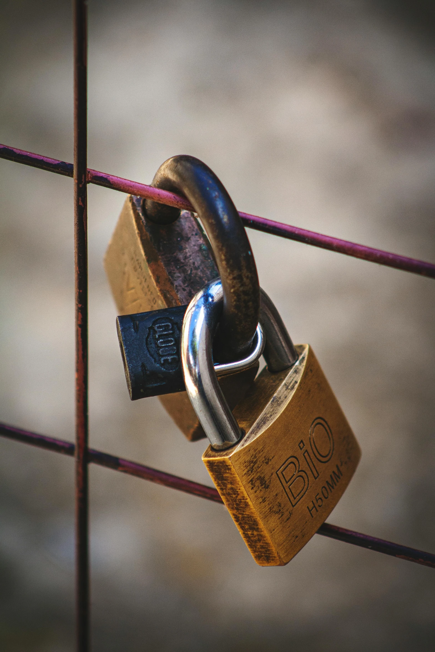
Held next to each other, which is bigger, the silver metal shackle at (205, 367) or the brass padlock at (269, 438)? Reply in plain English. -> Going with the brass padlock.
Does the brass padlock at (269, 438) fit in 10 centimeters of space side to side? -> yes
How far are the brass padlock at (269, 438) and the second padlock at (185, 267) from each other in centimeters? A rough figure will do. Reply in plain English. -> Approximately 6 centimeters.
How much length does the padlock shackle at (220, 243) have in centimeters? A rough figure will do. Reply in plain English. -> It comes to about 5 centimeters.
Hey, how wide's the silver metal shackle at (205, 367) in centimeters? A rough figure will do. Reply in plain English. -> Around 3 centimeters, I'd say.
